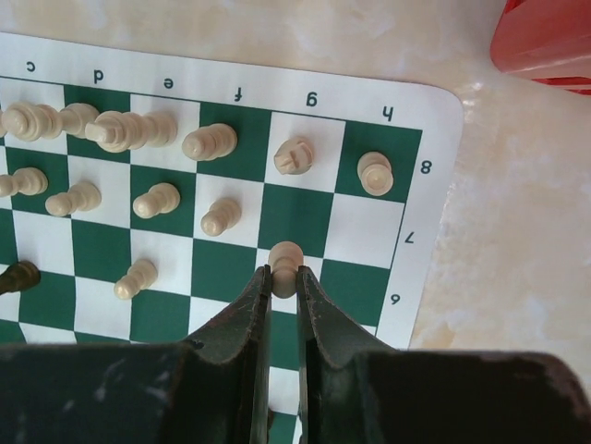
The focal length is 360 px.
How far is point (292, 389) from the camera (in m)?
0.227
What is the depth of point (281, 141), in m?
0.184
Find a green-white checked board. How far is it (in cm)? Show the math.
Location: (366, 245)
Edges: (49, 188), (445, 193)
Apparent size = sqrt((445 - 49)^2 + (193 - 188)^2) = 396 px
True size ≈ 21.8 cm
Distance = focal length * true size / apparent size = 360 * 21.8 / 396 = 19.8 cm
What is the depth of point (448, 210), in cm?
18.7
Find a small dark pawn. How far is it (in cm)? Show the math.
Location: (21, 277)
Edges: (16, 263), (21, 290)
Apparent size = sqrt((21 - 16)^2 + (290 - 263)^2) = 27 px
True size ≈ 1.7 cm
Distance = focal length * true size / apparent size = 360 * 1.7 / 27 = 22.7 cm
